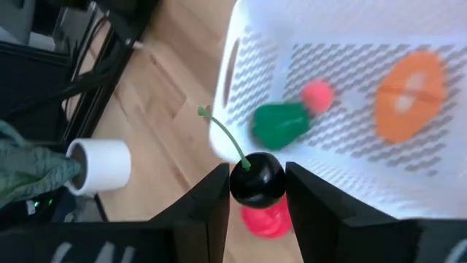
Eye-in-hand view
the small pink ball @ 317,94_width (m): 0.03
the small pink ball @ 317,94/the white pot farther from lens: white pot
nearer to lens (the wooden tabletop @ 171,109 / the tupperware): tupperware
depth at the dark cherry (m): 0.10
